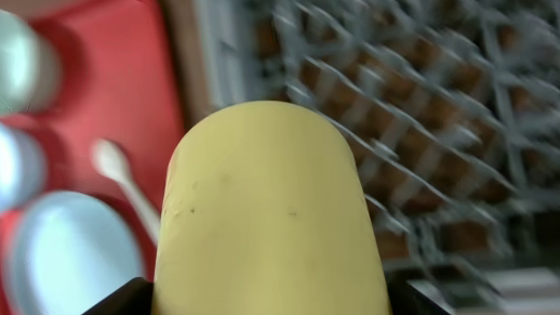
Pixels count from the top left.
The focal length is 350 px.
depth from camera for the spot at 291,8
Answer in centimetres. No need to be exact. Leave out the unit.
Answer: 34
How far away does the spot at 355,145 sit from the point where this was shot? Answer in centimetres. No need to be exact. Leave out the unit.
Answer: 33
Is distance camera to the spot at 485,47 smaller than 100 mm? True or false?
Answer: False
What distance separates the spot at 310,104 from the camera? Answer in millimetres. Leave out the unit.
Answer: 340
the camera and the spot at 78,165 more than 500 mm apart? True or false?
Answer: False
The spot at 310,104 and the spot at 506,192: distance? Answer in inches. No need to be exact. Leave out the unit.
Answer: 7
